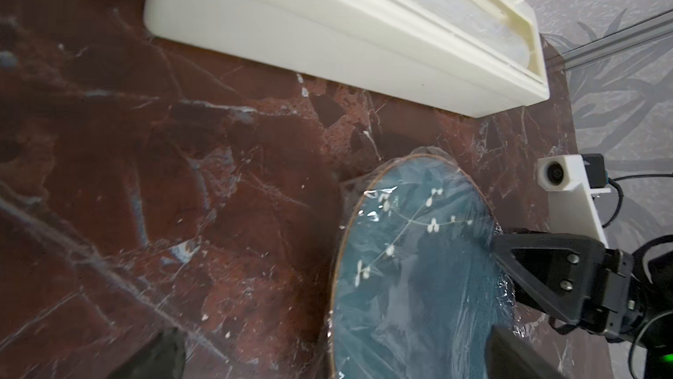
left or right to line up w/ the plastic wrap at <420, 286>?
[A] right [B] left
[A] right
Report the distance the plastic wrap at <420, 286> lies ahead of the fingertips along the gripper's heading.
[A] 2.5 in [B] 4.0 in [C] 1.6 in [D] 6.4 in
[B] 4.0 in
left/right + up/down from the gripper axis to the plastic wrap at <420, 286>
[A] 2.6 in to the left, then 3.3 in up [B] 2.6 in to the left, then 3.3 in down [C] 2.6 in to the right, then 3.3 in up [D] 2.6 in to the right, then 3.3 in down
[D] 2.6 in to the right, then 3.3 in down
